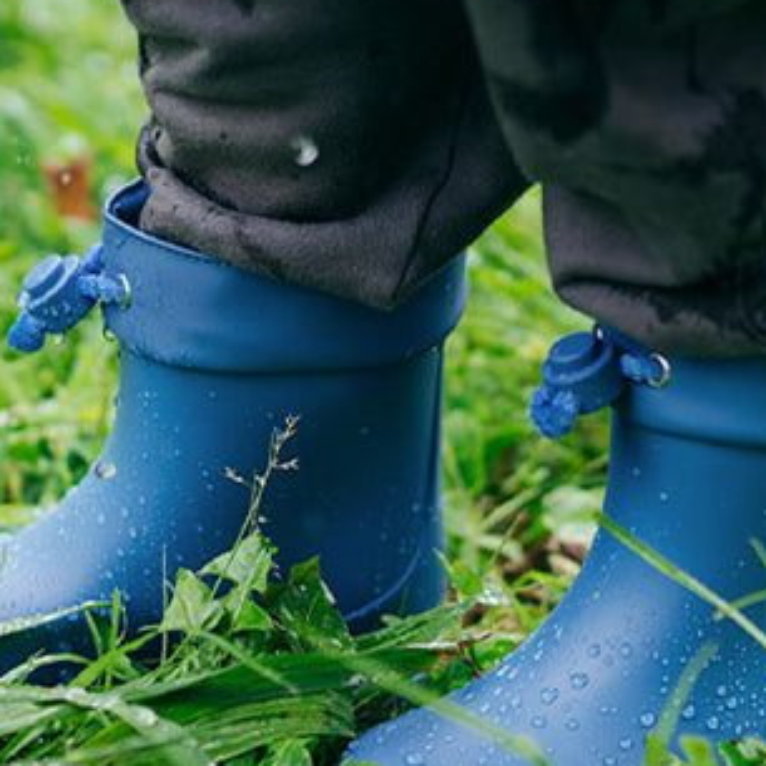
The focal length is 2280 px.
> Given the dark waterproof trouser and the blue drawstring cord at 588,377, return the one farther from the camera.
the blue drawstring cord
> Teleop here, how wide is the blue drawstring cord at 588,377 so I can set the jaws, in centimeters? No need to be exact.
~2 cm
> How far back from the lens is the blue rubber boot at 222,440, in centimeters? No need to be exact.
~61 cm
